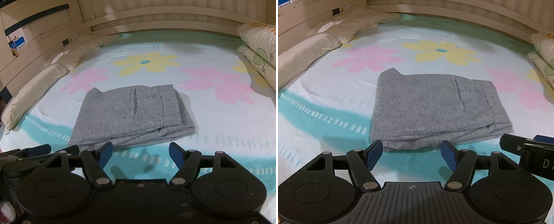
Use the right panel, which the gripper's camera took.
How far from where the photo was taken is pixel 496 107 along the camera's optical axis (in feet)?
1.137

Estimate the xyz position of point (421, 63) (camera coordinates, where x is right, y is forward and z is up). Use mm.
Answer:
(21, 519, 182)

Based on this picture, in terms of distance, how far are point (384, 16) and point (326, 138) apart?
108.3 centimetres

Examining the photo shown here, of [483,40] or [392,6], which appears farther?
[392,6]

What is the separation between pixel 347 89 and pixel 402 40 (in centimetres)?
42.3

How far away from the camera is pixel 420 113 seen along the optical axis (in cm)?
33.0

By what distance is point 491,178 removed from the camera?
0.207 ft

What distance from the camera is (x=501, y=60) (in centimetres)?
60.1

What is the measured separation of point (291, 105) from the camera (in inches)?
13.82

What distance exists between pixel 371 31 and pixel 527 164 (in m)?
0.988

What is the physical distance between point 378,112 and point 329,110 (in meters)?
0.160

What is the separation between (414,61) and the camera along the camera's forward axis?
52.6 centimetres

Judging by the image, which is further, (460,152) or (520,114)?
(520,114)

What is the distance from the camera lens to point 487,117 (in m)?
0.324

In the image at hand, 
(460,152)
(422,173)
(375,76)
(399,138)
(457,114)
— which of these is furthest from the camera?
(375,76)

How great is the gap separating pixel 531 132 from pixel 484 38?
0.758 metres

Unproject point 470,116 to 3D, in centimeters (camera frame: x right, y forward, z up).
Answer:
(12.9, 32.5, -1.0)

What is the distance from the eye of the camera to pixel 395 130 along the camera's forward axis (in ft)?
0.964

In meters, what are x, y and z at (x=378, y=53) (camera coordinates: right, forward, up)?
(-0.166, 0.575, 0.255)

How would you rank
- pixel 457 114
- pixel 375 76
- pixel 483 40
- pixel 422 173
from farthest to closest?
1. pixel 483 40
2. pixel 375 76
3. pixel 457 114
4. pixel 422 173

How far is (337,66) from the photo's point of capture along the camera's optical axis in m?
0.505

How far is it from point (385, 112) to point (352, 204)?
0.280 metres

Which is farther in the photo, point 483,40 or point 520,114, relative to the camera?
point 483,40
